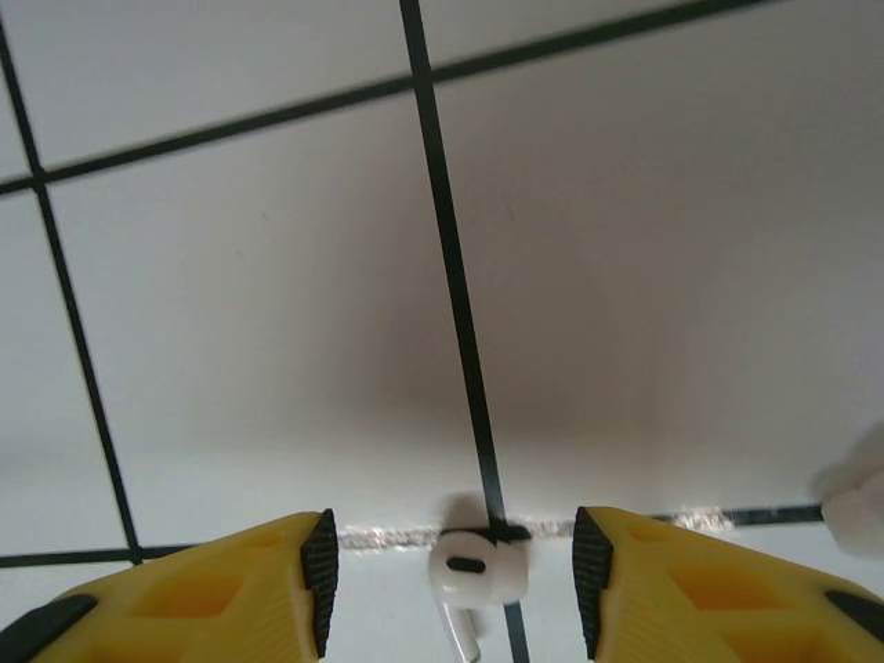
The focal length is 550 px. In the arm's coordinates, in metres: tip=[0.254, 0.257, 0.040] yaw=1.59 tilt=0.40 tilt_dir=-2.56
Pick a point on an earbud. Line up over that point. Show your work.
Earbud: pixel (475, 569)
Spot straight below the gripper: (482, 473)
Error right in the image ≈ 0.000 m
Error up in the image ≈ -0.018 m
Image right, in the arm's axes = (cos(yaw), sin(yaw)) = (cos(1.59), sin(1.59)) = (-0.019, 1.000)
Image up, in the arm's axes = (-sin(yaw), cos(yaw)) = (-1.000, -0.019)
Move = error right × image right + error up × image up = 0.000 × (-0.019, 1.000) + (-0.018) × (-1.000, -0.019) = (0.018, 0.000) m
Goal = tip + move = (0.254, 0.257) + (0.018, 0.000) = (0.272, 0.257) m
Length of the move = √(0.018² + 0.000²) = 0.018 m
Lined up before moving (within 0.02 m)? 0.018 < 0.02, so yes
